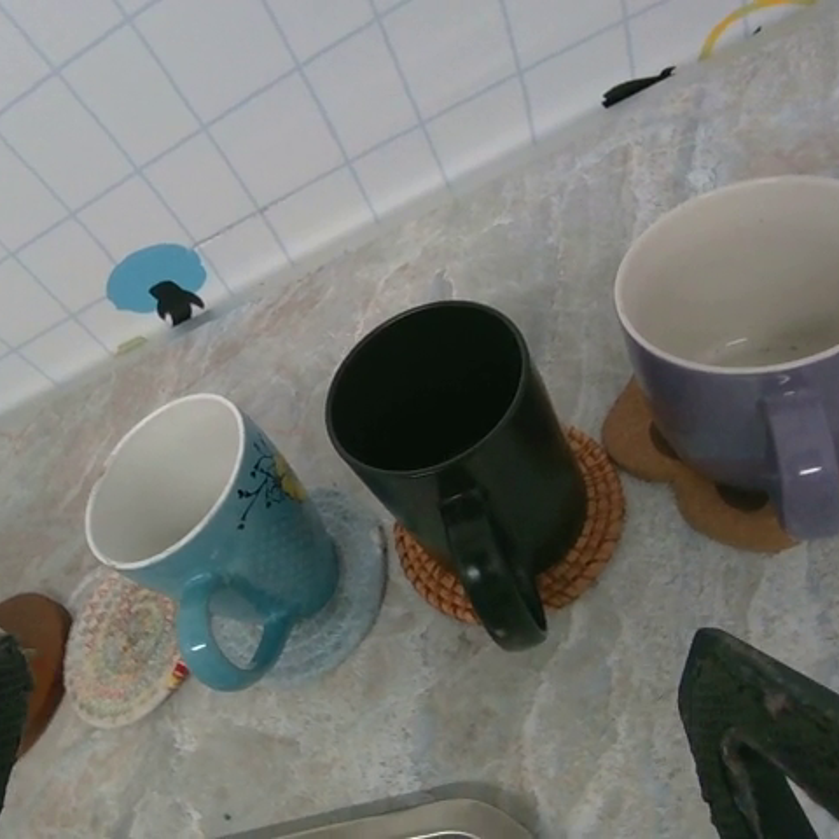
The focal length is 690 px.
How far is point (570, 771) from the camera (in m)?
0.248
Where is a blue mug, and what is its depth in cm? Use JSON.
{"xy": [235, 506], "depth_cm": 25.8}
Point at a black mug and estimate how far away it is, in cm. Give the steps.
Location: (441, 418)
Opposite edges: (377, 329), (564, 554)
Size in the image = sqrt((564 - 377)^2 + (554 - 329)^2) = 293 px
Actual size: about 12.1 cm
Depth = focal length * actual size / size in the image = 690 * 12.1 / 293 = 28.5 cm
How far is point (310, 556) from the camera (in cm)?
30.9
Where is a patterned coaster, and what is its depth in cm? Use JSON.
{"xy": [126, 668], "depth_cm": 37.0}
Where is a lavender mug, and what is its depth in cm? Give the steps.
Location: (755, 296)
Opposite edges: (753, 180), (753, 488)
Size in the image = 488 - 180 = 308 px
Actual size: about 11.2 cm
Depth = focal length * actual size / size in the image = 690 * 11.2 / 308 = 25.1 cm
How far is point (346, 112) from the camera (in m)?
0.481
